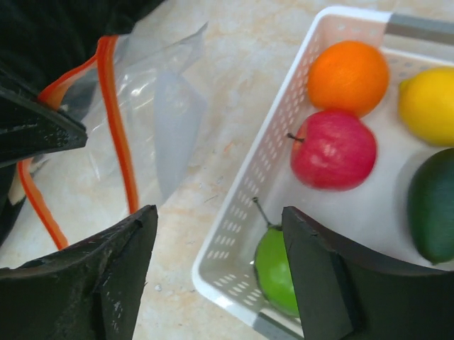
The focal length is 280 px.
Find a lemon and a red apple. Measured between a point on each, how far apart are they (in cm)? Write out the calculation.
Lemon: pixel (426, 95), depth ≈ 24.5 cm
Red apple: pixel (333, 157), depth ≈ 24.1 cm
Gap in the image plane ≈ 10.3 cm
Depth gap = 24.5 − 24.1 = 0.4 cm
Total distance = √(gap in the image plane² + depth gap²) = √(10.3² + 0.4²) = 10.3 cm
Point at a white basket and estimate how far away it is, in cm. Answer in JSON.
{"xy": [223, 274], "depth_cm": 26.6}
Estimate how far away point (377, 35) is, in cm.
26.5
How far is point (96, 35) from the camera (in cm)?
40.4
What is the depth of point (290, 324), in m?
0.223
